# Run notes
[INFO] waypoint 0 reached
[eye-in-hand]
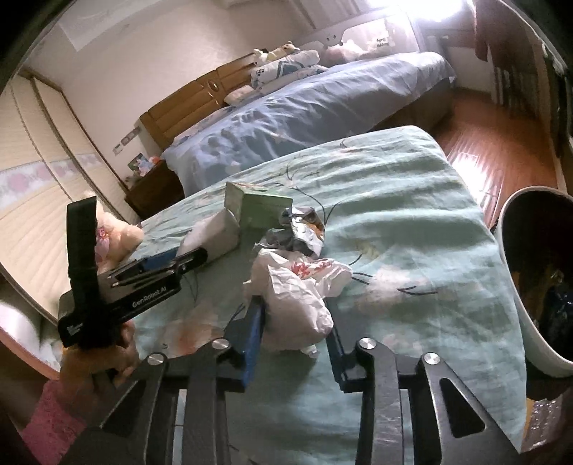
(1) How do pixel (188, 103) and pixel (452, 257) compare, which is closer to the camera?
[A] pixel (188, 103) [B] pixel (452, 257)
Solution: [B] pixel (452, 257)
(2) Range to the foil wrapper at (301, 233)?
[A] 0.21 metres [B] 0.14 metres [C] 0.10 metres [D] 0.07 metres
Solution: [B] 0.14 metres
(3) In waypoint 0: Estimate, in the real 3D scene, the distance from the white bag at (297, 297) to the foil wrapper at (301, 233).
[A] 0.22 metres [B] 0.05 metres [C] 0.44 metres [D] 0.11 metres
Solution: [B] 0.05 metres
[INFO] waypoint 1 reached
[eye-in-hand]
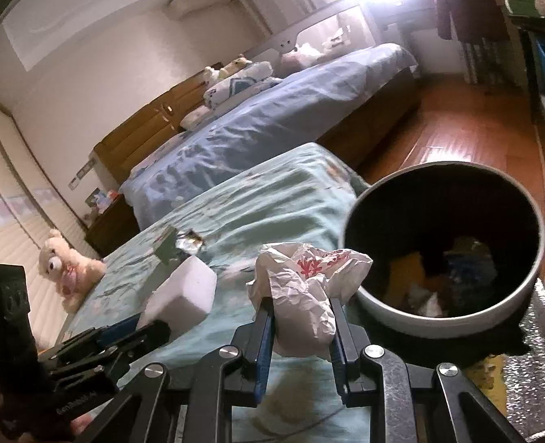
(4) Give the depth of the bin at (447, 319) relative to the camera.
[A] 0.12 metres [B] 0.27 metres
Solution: [A] 0.12 metres
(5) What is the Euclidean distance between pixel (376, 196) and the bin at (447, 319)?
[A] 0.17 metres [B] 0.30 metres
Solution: [A] 0.17 metres
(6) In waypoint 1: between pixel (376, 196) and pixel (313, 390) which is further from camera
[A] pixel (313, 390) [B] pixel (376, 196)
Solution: [B] pixel (376, 196)
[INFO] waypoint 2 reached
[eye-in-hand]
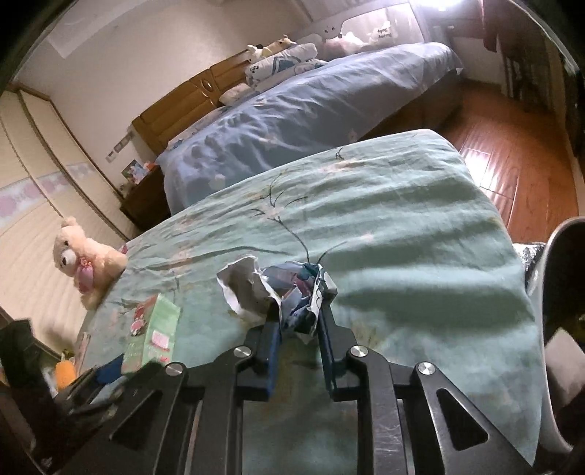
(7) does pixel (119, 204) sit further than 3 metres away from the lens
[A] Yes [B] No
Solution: [B] No
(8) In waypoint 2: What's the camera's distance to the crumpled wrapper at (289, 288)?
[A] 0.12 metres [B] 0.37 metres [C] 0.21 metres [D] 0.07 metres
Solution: [A] 0.12 metres
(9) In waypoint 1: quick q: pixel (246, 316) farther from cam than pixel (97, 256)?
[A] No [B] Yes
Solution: [A] No
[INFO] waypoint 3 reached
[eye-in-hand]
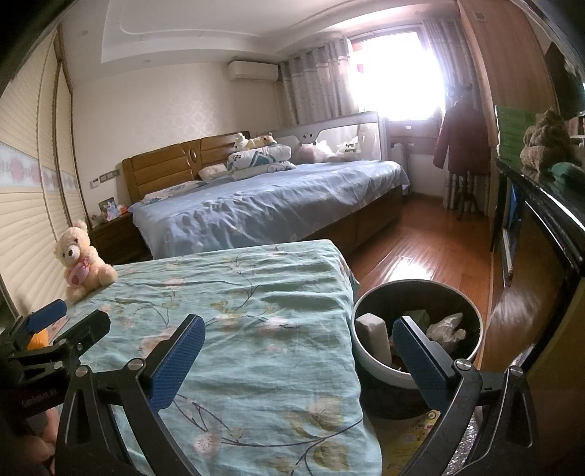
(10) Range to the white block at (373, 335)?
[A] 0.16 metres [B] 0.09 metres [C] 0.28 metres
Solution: [C] 0.28 metres
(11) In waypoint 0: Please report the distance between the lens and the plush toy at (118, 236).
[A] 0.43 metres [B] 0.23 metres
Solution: [A] 0.43 metres
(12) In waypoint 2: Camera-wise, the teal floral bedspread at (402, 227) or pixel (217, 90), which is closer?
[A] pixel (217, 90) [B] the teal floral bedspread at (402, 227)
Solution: [B] the teal floral bedspread at (402, 227)
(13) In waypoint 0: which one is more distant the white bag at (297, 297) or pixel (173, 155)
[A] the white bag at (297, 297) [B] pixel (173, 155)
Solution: [B] pixel (173, 155)
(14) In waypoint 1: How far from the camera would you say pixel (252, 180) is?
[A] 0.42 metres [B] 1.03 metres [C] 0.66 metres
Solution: [A] 0.42 metres
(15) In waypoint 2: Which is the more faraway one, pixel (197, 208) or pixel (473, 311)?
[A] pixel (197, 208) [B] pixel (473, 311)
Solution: [A] pixel (197, 208)
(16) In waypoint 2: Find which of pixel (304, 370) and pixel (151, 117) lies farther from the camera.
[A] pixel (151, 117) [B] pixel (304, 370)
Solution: [A] pixel (151, 117)
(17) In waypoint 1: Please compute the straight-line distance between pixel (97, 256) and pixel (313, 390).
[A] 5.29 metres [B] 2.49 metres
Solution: [B] 2.49 metres
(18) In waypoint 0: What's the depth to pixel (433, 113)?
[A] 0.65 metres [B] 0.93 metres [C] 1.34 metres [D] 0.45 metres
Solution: [B] 0.93 metres
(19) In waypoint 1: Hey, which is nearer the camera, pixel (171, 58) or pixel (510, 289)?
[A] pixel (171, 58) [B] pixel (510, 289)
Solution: [B] pixel (510, 289)
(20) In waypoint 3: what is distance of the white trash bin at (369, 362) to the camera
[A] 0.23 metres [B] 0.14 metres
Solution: [A] 0.23 metres
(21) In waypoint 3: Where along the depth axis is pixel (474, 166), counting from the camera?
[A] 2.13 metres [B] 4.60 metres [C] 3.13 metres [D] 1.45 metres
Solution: [D] 1.45 metres
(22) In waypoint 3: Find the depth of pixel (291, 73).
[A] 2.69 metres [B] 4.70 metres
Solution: [A] 2.69 metres
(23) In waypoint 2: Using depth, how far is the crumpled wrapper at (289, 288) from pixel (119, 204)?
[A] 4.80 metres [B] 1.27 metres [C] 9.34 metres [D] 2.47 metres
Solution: [D] 2.47 metres
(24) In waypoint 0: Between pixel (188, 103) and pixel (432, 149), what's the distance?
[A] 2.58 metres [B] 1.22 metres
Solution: [A] 2.58 metres
